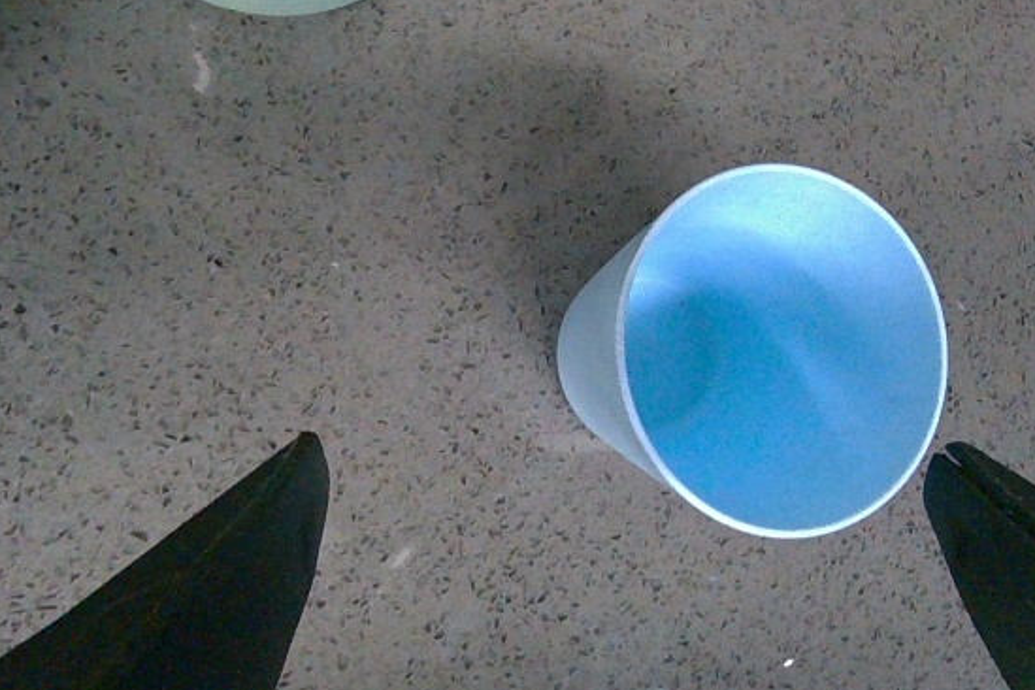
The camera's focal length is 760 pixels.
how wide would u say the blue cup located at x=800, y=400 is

74mm

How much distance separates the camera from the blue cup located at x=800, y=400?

194mm

